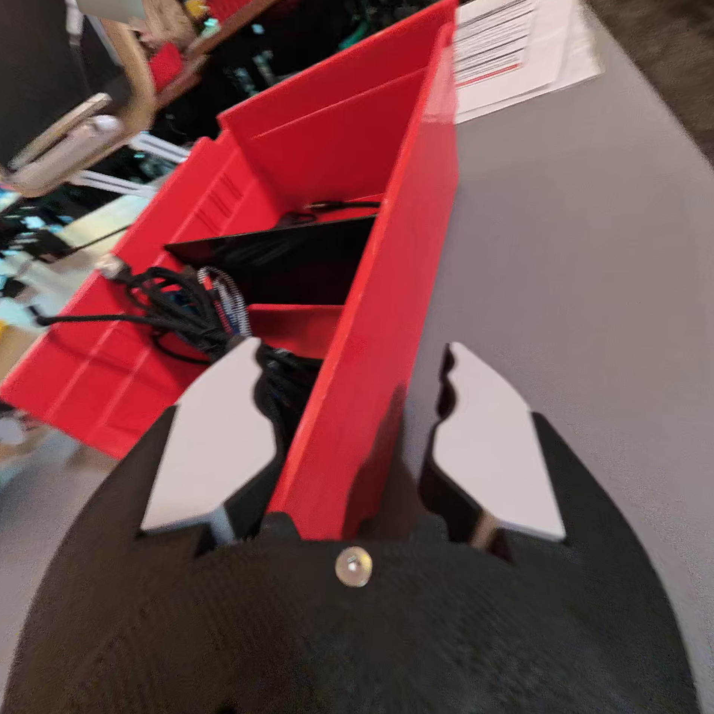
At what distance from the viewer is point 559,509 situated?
6.4 centimetres

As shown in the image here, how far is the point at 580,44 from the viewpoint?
277 millimetres

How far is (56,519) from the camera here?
0.850 feet

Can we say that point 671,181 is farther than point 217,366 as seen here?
Yes

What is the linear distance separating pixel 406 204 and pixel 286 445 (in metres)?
0.134

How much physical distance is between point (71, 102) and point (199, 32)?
2.402 metres

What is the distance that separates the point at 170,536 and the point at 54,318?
189 millimetres

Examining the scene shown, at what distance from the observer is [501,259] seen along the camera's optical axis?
0.659 feet

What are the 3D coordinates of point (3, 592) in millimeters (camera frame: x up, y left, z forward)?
(-190, 286, 243)

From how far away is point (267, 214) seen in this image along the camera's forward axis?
11.81 inches

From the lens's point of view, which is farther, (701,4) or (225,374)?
(701,4)

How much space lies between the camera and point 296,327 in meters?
0.241

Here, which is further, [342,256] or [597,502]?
[342,256]

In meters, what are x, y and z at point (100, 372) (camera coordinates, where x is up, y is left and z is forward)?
(-0.010, 0.168, 0.197)

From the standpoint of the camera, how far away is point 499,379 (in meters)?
0.103

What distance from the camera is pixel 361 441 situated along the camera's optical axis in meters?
0.124

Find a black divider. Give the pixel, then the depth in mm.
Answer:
(292, 258), 192 mm

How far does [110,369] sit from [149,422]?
1.81 inches
